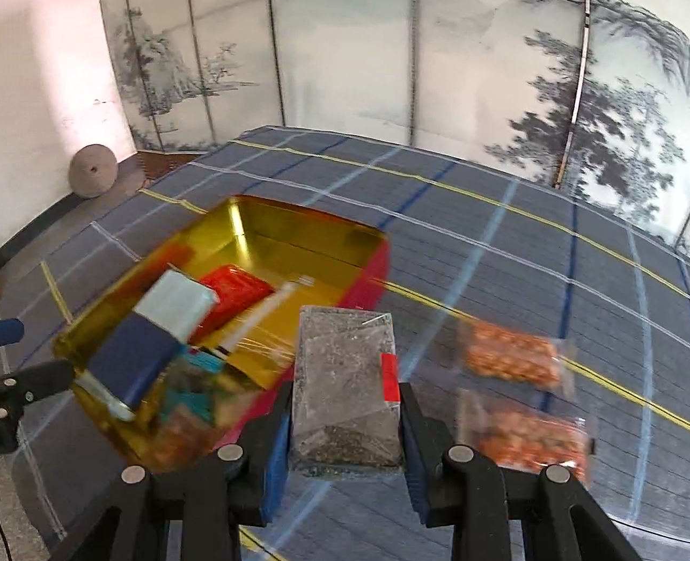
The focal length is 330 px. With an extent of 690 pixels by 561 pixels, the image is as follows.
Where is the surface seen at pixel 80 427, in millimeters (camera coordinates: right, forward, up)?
(-205, 174, -109)

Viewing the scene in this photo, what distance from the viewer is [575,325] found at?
9.26 inches

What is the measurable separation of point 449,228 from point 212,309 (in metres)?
0.25

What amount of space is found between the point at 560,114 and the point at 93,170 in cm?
298.4

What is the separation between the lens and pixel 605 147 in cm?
62.9

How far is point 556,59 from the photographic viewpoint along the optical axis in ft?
1.86

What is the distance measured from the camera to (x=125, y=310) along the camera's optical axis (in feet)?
0.77

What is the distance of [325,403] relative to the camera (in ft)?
0.32

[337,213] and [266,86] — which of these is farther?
[266,86]

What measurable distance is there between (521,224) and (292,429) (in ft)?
1.20

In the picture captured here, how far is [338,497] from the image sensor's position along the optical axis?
15.3cm

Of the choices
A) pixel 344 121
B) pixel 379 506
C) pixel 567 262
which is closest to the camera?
pixel 379 506

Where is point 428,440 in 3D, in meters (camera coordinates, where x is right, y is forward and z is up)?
(0.023, 0.080, -0.043)

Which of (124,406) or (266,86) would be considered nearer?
(124,406)

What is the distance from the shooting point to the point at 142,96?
1.42 metres

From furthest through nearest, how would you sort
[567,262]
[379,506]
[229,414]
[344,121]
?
[344,121] > [567,262] > [229,414] > [379,506]

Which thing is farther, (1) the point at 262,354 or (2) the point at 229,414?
(1) the point at 262,354

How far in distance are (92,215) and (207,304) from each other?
2.49 metres

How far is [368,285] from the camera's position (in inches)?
9.10

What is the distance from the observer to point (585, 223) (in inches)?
14.29

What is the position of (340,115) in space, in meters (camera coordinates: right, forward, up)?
(-0.015, 1.044, 0.572)

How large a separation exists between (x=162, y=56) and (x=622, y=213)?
2001 mm

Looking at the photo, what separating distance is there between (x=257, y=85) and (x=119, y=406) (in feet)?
4.15
